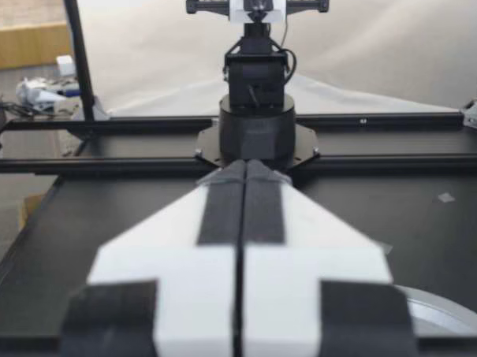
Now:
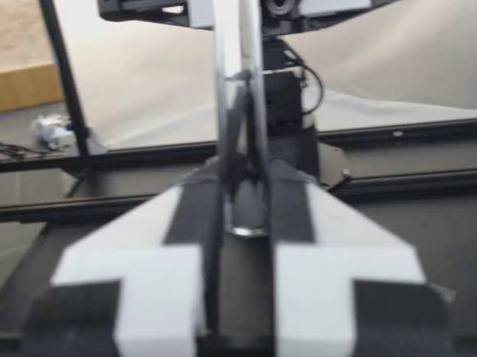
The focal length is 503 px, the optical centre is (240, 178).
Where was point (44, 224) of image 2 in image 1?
[56, 176]
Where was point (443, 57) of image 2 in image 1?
[408, 57]
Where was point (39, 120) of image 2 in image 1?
[25, 82]
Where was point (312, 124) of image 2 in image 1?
[292, 108]
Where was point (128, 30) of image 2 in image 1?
[135, 11]
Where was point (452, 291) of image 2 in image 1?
[390, 247]
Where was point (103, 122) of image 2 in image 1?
[107, 92]
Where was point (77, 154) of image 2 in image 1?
[83, 118]
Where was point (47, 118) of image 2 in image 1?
[32, 81]
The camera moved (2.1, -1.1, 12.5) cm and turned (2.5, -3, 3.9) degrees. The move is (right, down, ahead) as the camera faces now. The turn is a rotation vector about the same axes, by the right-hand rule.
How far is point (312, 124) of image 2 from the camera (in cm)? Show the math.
Match in image 1: (292, 108)
Lens distortion: small
Without the rotation = (292, 108) rotated by (-2.5, 3, -3.9) degrees = (314, 126)
Disparity in x = 314 - 312 = 2 px, too small to triangulate
Depth ≈ 66.5 cm
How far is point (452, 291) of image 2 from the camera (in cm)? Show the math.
Match in image 1: (390, 247)
Lens distortion: small
Without the rotation = (390, 247) rotated by (-2.5, 3, -3.9) degrees = (425, 259)
Disparity in y = 259 - 291 = -32 px
Pixels from centre = 259 - 178 = 81 px
Depth = (focal length · move down - pixels from centre · move ahead) / disparity = (503 · (-1.1) - 81 · 12.5) / (-32) = (-553.3 - 1012.5) / (-32) = -1565.8 / (-32) = 48.9 cm
